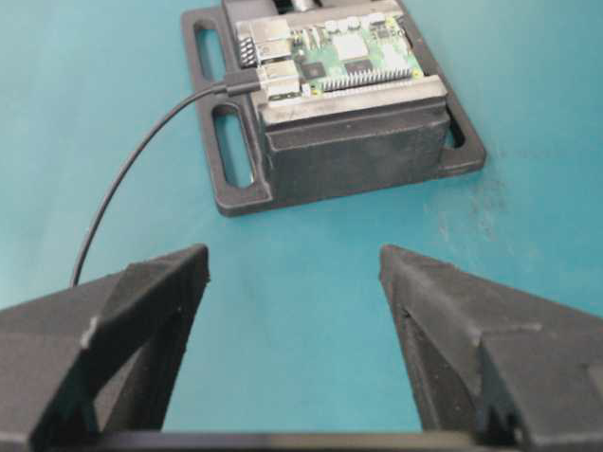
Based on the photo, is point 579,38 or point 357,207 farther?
point 579,38

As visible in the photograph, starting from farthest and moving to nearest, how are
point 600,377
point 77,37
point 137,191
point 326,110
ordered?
point 77,37
point 137,191
point 326,110
point 600,377

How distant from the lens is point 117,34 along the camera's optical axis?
1.498ft

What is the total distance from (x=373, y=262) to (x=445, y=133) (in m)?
0.080

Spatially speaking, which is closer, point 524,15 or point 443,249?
point 443,249

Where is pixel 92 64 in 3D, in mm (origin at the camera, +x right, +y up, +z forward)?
(-147, 114, 434)

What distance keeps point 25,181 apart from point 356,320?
21.5 cm

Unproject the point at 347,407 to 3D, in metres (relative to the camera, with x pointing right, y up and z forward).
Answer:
(0.021, -0.084, 0.283)

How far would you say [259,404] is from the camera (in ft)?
0.934

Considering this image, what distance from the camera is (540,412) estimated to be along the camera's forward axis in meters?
0.067

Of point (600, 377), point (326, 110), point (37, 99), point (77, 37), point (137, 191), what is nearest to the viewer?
point (600, 377)

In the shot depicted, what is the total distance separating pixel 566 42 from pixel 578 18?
0.033 m

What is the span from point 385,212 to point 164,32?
0.227m

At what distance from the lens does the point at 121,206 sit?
1.171 feet

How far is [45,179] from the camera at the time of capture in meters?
0.369

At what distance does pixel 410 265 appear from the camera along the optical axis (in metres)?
0.126

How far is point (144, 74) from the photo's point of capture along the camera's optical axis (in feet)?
1.404

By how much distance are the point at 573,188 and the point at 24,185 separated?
12.73 inches

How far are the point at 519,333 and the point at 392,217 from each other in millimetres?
268

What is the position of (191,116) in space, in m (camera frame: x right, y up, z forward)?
(-0.072, 0.072, 0.402)

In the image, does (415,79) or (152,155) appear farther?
(152,155)

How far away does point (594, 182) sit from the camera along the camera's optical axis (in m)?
0.362

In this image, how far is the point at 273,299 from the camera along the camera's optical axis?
319mm
